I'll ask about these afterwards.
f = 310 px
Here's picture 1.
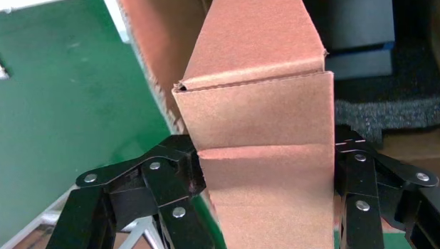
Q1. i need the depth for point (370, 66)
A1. 16.8 inches

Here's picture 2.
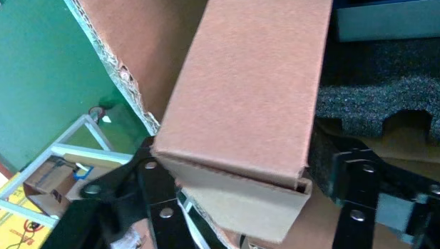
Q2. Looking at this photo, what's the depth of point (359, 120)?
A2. 12.0 inches

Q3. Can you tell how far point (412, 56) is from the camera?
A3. 11.0 inches

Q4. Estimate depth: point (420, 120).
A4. 12.5 inches

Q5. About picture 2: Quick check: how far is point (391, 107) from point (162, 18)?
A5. 8.7 inches

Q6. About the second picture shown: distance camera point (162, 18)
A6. 7.8 inches

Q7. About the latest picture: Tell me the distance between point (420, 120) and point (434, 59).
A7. 2.9 inches

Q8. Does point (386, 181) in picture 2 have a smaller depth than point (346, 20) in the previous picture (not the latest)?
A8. yes

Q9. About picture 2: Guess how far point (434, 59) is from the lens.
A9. 10.6 inches

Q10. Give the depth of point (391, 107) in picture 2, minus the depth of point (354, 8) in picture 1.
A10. -5.2 inches

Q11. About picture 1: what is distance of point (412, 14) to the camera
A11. 18.7 inches

